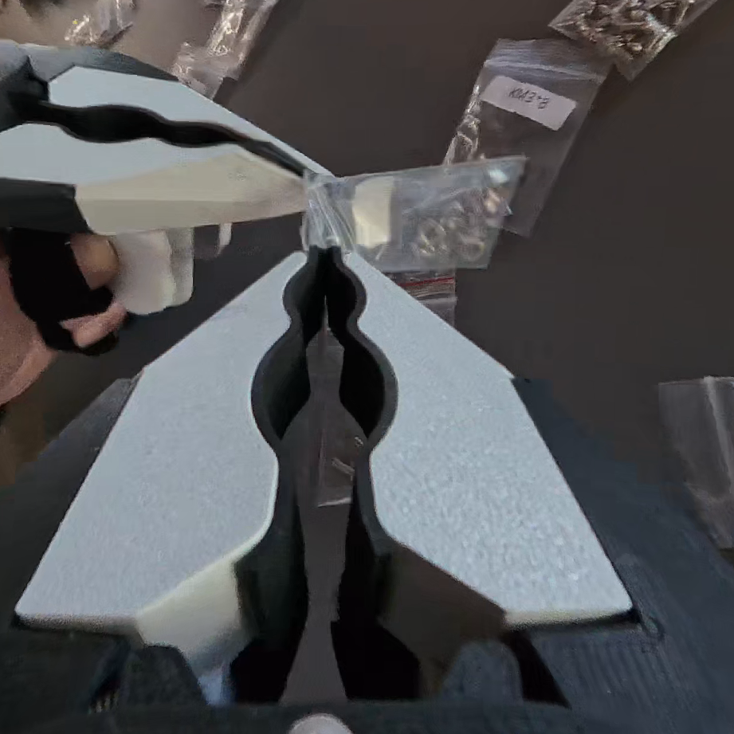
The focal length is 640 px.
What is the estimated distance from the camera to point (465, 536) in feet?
0.25

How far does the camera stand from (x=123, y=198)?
0.516ft

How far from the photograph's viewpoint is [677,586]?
71mm

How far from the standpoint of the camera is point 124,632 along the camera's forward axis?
65mm

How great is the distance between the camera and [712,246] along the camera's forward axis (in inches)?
6.40

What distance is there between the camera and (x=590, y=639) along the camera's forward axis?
2.62 inches

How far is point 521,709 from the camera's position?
0.06 m
